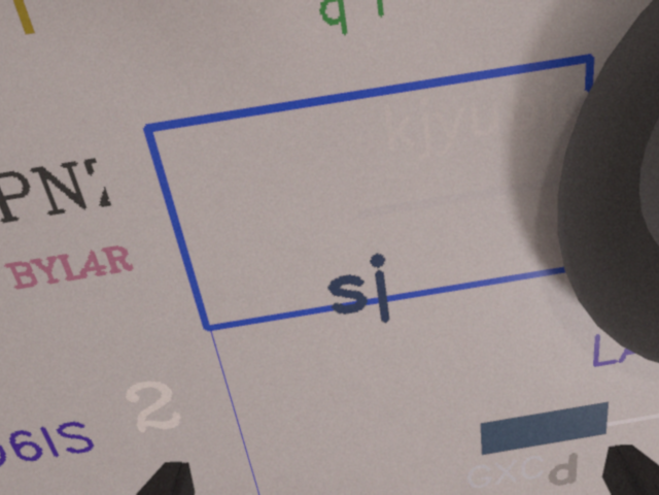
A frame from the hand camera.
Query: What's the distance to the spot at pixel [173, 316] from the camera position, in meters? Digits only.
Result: 0.259
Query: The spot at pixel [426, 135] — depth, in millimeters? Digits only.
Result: 229
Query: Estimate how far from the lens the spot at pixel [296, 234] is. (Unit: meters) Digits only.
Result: 0.245
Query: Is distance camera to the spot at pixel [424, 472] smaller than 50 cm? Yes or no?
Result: yes
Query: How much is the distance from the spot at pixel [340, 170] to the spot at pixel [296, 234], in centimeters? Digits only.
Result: 3.3
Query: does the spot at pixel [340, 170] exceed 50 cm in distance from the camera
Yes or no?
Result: no
